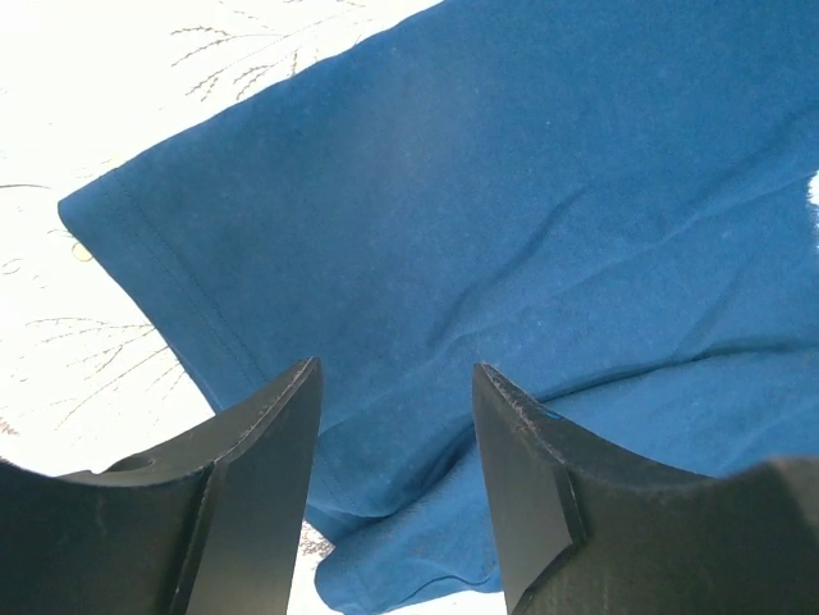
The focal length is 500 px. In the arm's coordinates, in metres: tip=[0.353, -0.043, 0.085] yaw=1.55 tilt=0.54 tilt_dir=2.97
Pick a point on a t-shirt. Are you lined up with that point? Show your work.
T-shirt: pixel (553, 191)
Going straight down, the gripper lands at: (383, 304)
Error right in the image ≈ 0.067 m
Error up in the image ≈ 0.045 m
Image right, in the arm's axes = (cos(yaw), sin(yaw)) = (cos(1.55), sin(1.55)) = (0.021, 1.000)
Image up, in the arm's axes = (-sin(yaw), cos(yaw)) = (-1.000, 0.021)
Move = error right · image right + error up · image up = 0.067 · (0.021, 1.000) + 0.045 · (-1.000, 0.021) = (-0.044, 0.068) m
Goal = tip + move = (0.353, -0.043) + (-0.044, 0.068) = (0.309, 0.025) m
Length of the move = √((-0.044)² + 0.068²) = 0.081 m
Lined up (within 0.02 m)? 0.081 ≥ 0.02, so no
